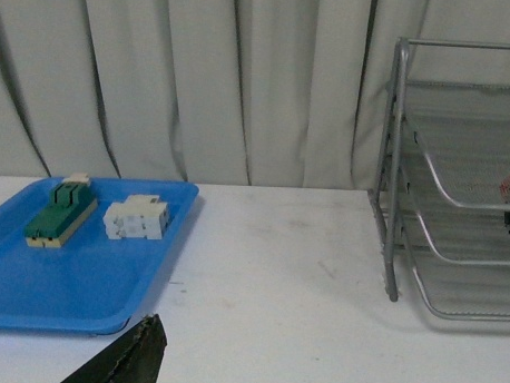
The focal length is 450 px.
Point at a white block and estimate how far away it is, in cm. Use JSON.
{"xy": [137, 218], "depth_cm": 59.3}
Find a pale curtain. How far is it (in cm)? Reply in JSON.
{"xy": [218, 65], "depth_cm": 62.8}
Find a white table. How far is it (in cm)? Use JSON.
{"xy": [284, 333], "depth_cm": 46.1}
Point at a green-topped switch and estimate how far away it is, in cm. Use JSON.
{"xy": [60, 212], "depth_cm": 60.7}
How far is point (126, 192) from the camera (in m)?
0.703
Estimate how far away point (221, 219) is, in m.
0.661
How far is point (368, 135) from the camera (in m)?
0.680
